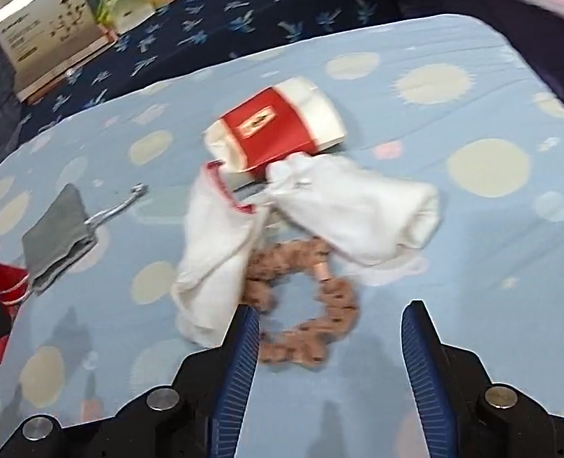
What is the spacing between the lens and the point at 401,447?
16.9 cm

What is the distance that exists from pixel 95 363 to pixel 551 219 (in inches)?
11.43

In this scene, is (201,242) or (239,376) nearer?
(239,376)

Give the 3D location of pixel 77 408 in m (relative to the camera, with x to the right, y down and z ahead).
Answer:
(-0.130, 0.112, 0.233)

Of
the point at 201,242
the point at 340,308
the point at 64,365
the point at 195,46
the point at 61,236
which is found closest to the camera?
the point at 340,308

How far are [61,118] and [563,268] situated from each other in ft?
2.201

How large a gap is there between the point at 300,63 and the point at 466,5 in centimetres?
42.1

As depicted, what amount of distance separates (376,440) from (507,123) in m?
0.228

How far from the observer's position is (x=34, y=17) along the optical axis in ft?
2.398

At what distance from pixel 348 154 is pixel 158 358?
0.609 feet

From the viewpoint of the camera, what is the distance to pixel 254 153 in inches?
11.50

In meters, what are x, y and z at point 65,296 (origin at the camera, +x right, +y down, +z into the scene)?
(-0.165, 0.052, 0.298)

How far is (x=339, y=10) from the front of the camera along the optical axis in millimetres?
711

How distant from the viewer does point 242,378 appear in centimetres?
9.9

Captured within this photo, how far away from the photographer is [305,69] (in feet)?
1.293

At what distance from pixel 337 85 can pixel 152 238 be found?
201 millimetres

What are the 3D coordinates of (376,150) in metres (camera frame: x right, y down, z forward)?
(0.066, -0.055, 0.294)

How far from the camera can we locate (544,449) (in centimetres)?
5.8

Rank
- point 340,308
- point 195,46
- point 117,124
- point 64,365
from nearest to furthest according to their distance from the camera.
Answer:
point 340,308 < point 64,365 < point 117,124 < point 195,46

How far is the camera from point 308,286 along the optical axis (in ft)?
0.789

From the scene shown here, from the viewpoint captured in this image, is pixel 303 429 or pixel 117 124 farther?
pixel 117 124

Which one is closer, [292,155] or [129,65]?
[292,155]

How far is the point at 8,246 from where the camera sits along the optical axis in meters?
0.378
